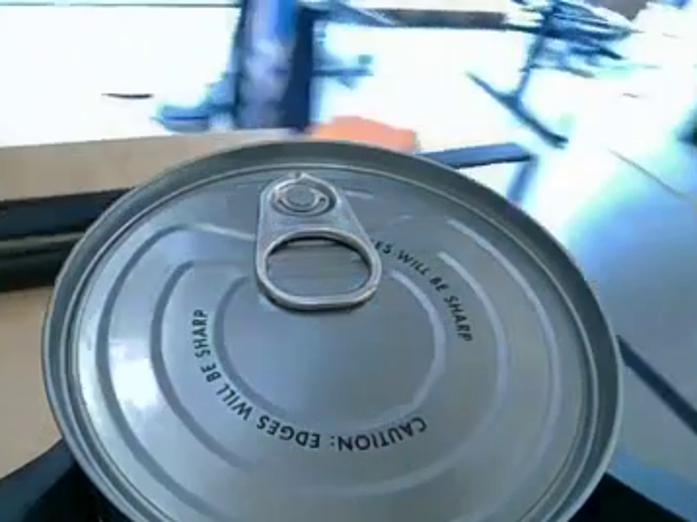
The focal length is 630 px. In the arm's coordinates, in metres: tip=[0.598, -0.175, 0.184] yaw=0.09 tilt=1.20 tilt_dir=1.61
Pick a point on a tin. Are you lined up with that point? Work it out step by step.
Tin: pixel (331, 390)
Where the gripper would land if lowered straight down: (327, 458)
Gap right in the picture: about -0.005 m
Gap up in the picture: about -0.008 m (as if seen from straight overhead; perspective puts the point's pixel above the landing spot)
Picture right, in the arm's axes = (cos(yaw), sin(yaw)) = (cos(0.09), sin(0.09)) = (0.996, 0.090)
Picture up, in the arm's axes = (-sin(yaw), cos(yaw)) = (-0.090, 0.996)
Move = gap right * picture right + gap up * picture up = -0.005 * (0.996, 0.090) + (-0.008) * (-0.090, 0.996) = (-0.004, -0.008) m
Goal = tip + move = (0.598, -0.175) + (-0.004, -0.008) = (0.594, -0.183) m
Distance to move = sqrt((-0.004)^2 + (-0.008)^2) = 0.009 m
Lined up (within 0.02 m)? 0.009 < 0.02, so yes
